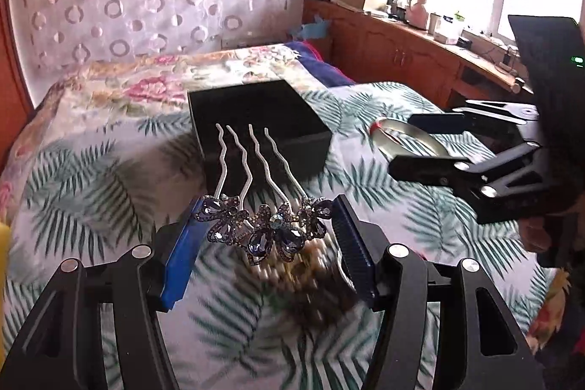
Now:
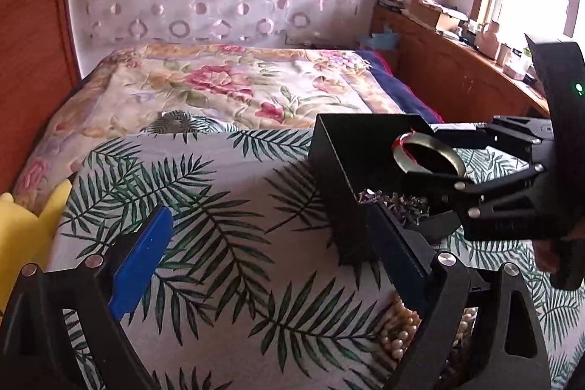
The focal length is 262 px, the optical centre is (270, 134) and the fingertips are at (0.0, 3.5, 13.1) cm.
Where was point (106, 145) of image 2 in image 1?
[50, 146]
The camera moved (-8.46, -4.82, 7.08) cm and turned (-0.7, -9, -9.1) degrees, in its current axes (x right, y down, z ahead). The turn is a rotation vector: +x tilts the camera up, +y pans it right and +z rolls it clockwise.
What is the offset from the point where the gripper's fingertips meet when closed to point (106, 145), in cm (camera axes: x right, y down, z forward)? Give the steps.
In image 1: (50, 146)
Lens distortion: too large to triangulate
Depth by eye ~ 26.1 cm
Right of the camera ~ -19.0 cm
Down from the camera ~ 1.3 cm
Offset = (right, down, depth) - fingertips = (-19.0, 1.3, 26.1) - (0.0, 3.5, 13.1) = (-19.0, -2.2, 13.0) cm
Between the fingers? no
